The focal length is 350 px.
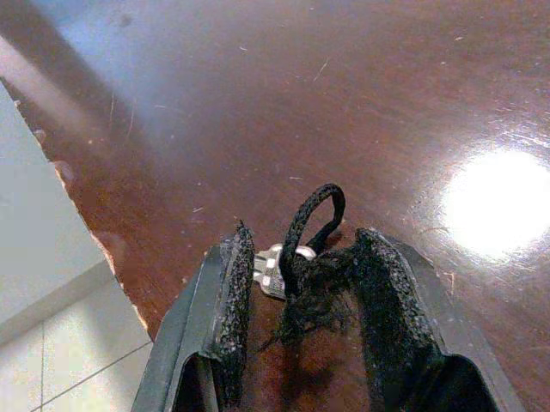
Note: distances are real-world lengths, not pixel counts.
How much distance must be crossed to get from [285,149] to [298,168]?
0.046 feet

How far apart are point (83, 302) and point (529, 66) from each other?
1.11 meters

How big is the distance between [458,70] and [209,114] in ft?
0.41

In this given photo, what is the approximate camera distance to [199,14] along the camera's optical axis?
0.27 meters

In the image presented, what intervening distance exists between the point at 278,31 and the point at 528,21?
0.432 feet

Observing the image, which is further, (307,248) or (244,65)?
(244,65)

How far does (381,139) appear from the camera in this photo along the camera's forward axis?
0.14 m

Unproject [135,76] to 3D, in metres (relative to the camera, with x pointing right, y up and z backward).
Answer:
(-0.100, 0.090, -0.248)

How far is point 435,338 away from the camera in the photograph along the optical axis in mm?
68

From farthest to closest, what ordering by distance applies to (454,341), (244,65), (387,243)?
(244,65) > (387,243) > (454,341)

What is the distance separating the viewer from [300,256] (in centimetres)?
11.3

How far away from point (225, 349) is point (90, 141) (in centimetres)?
20.1

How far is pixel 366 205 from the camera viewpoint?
12.9 centimetres

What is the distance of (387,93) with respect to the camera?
158 mm

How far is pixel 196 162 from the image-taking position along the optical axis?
0.17 metres

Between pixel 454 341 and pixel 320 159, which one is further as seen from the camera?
pixel 320 159

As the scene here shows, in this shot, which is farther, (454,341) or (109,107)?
(109,107)

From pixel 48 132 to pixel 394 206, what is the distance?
243 millimetres

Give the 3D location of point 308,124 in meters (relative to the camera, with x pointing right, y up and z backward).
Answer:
(0.016, 0.036, -0.163)

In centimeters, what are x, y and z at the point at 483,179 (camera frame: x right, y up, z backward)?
(7.2, 0.8, -11.9)

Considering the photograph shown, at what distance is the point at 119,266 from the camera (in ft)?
0.50

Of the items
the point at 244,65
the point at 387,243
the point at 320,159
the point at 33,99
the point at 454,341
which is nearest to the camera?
the point at 454,341

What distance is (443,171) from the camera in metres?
0.13
